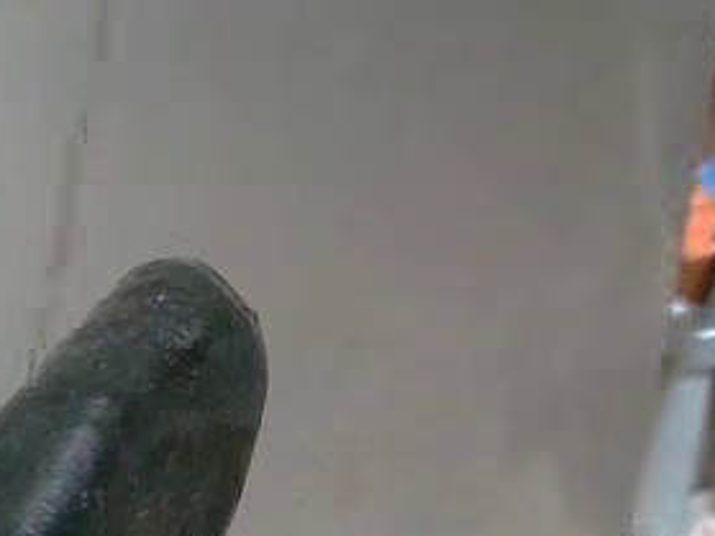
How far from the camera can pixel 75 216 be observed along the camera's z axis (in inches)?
11.08

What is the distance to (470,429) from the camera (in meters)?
0.439

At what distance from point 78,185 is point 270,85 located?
2.38 inches

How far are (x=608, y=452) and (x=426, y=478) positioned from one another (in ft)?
0.473

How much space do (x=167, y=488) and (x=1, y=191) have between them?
20.6 cm

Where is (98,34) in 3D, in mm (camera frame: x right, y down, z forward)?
(-63, -57, 262)

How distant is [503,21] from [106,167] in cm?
14.4

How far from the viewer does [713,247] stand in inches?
39.38

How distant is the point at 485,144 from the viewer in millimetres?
366

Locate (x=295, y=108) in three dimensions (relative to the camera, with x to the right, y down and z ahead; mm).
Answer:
(-18, -47, 308)

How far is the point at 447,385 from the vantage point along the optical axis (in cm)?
41.5

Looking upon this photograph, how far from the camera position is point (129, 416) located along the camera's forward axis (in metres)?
0.074

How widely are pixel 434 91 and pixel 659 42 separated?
0.397ft

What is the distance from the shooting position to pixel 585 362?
475 mm

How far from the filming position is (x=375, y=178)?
13.42 inches

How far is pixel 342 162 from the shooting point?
0.329 m

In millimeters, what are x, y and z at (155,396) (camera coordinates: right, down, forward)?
(-15, 10, 78)
